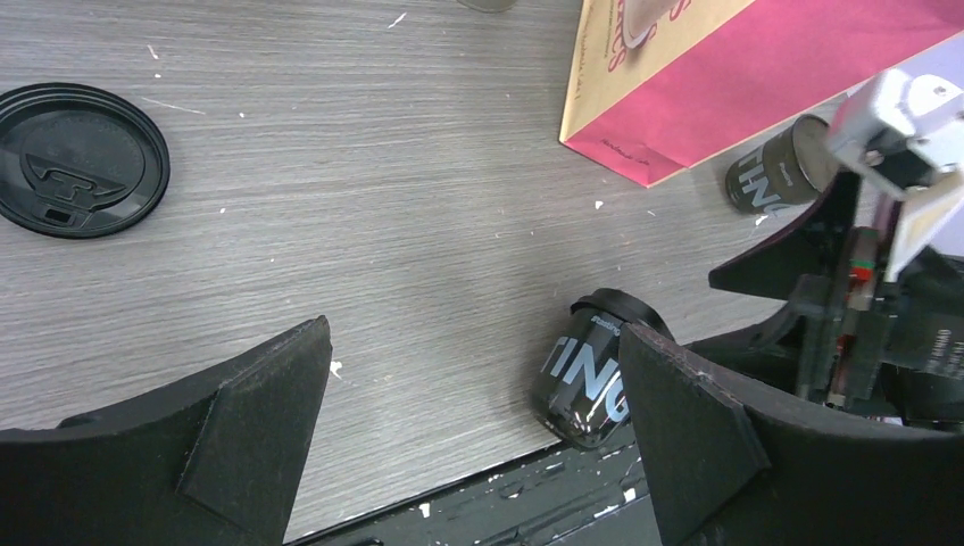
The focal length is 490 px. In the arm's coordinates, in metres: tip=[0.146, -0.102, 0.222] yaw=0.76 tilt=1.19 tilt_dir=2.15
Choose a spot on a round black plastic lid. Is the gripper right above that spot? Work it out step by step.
Round black plastic lid: at (85, 164)
Spot straight below the gripper: (347, 380)
Offset right in the picture ≈ -0.167 m
Offset up in the picture ≈ 0.120 m
Picture right, in the arm's axes = (cos(yaw), sin(yaw)) = (cos(0.76), sin(0.76)) = (0.725, 0.689)
Picture up, in the arm's axes = (-sin(yaw), cos(yaw)) = (-0.689, 0.725)
Move = offset right × picture right + offset up × picture up = -0.167 × (0.725, 0.689) + 0.120 × (-0.689, 0.725) = (-0.204, -0.028) m
Goal = tip + move = (0.146, -0.102) + (-0.204, -0.028) = (-0.058, -0.130) m
Distance to move = √((-0.204)² + (-0.028)²) = 0.206 m
Lined up (within 0.02 m)? 0.206 ≥ 0.02, so no
